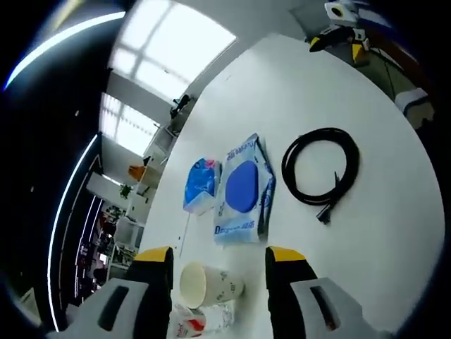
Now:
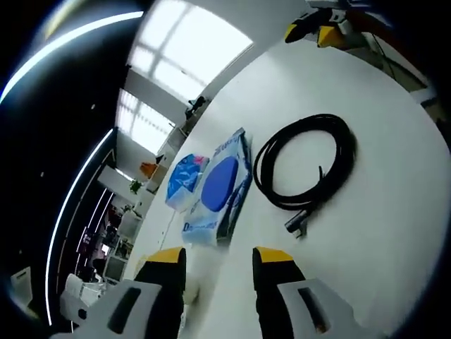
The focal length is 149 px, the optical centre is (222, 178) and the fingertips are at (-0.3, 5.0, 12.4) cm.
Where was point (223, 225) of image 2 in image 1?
[260, 224]
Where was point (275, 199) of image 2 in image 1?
[302, 198]
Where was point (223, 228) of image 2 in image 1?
[260, 227]
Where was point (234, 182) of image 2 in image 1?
[257, 185]
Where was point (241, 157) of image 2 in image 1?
[261, 162]
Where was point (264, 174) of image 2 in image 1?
[289, 177]
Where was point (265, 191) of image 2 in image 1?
[292, 191]
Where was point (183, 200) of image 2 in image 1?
[200, 203]
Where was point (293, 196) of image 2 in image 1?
[319, 196]
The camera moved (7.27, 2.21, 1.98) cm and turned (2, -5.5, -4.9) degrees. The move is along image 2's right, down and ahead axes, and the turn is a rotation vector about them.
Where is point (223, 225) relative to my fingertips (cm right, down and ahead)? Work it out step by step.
Same point in image 1: (260, 224)
Lens distortion: small
Without the rotation = (260, 224) rotated by (-2, 5.5, 4.9) degrees = (272, 235)
Shift in x = 272 - 223 = 49 px
Pixels from centre = 272 - 222 = 50 px
Depth = (focal length · move right - pixels from centre · move ahead) / shift = (149 · 7.27 - 50 · 1.98) / 49 = (1083.23 - 99) / 49 = 984.23 / 49 = 20.1 cm
Right of the camera = (x - centre x) · depth / focal length = (223 - 222) · 20.1 / 149 = 0.1 cm
Down from the camera = (y - centre y) · depth / focal length = (225 - 178) · 20.1 / 149 = 6.3 cm
Offset = (right, down, depth) - fingertips = (0.1, 6.3, 20.1) - (-0.3, 5.0, 12.4) = (0.4, 1.3, 7.7) cm
Would closing now pinch that exact spot? no
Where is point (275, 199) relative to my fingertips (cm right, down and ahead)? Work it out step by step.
Same point in image 1: (302, 198)
Lens distortion: too large to triangulate
Depth by eye ≈ 15.3 cm
Right of the camera ≈ 5.7 cm
Down from the camera ≈ 2.2 cm
Offset = (right, down, depth) - fingertips = (5.7, 2.2, 15.3) - (-0.3, 5.0, 12.4) = (6.0, -2.8, 2.9) cm
Would closing now pinch that exact spot? no
